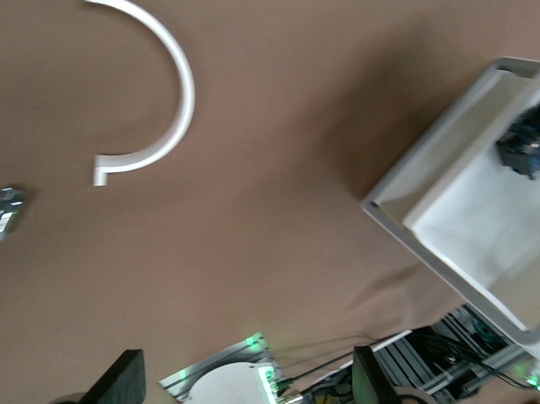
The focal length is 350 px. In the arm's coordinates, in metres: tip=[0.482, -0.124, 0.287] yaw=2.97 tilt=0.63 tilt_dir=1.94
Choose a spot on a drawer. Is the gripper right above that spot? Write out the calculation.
Drawer: at (471, 227)
Where the gripper would land: (169, 140)
Offset right in the image ≈ 0.316 m
Offset up in the image ≈ -0.110 m
Image right, in the arm's axes = (cos(yaw), sin(yaw)) = (cos(2.97), sin(2.97)) = (-0.985, 0.171)
Image up, in the arm's axes = (-sin(yaw), cos(yaw)) = (-0.171, -0.985)
Move = offset right * image right + offset up * image up = 0.316 * (-0.985, 0.171) + (-0.110) * (-0.171, -0.985) = (-0.292, 0.162) m
Target = tip + move = (0.482, -0.124) + (-0.292, 0.162) = (0.190, 0.038) m
Length of the move = sqrt((-0.292)^2 + 0.162^2) = 0.334 m
Lined up (within 0.02 m)? 0.334 >= 0.02, so no
